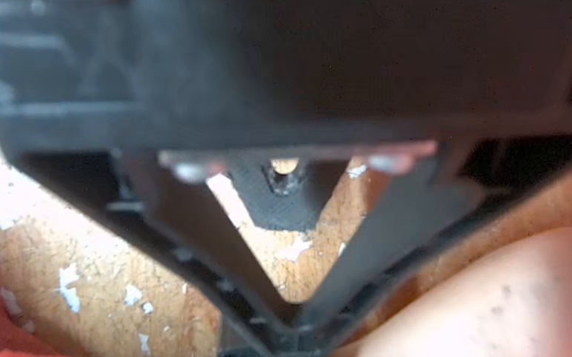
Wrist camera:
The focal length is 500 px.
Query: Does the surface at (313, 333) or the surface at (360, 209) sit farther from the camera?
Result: The surface at (360, 209) is deeper.
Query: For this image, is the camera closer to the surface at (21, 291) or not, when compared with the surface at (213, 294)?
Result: No.
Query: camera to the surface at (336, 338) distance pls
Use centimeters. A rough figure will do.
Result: Somewhere near 10 cm.
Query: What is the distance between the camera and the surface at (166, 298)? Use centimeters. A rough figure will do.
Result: It's about 16 cm away.
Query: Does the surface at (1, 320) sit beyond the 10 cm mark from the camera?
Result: Yes.
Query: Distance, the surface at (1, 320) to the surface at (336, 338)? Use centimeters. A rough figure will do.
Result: That's roughly 11 cm.
